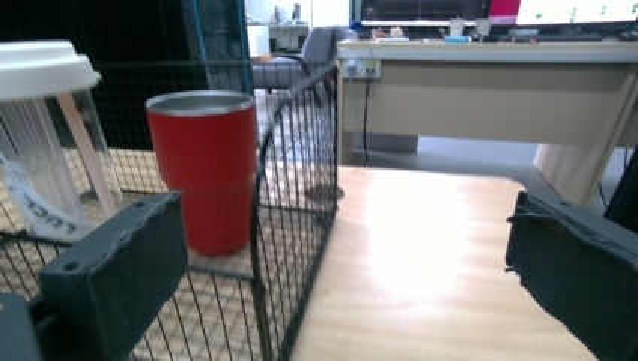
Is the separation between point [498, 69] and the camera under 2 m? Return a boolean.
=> True
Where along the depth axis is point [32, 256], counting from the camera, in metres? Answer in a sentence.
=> The image puts point [32, 256] at a depth of 0.3 m.
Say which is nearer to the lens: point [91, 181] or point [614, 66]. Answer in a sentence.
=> When point [91, 181] and point [614, 66] are compared by distance to the camera, the closer is point [91, 181].
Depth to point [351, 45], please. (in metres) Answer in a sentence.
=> From where the picture was taken, point [351, 45] is about 1.4 m away.
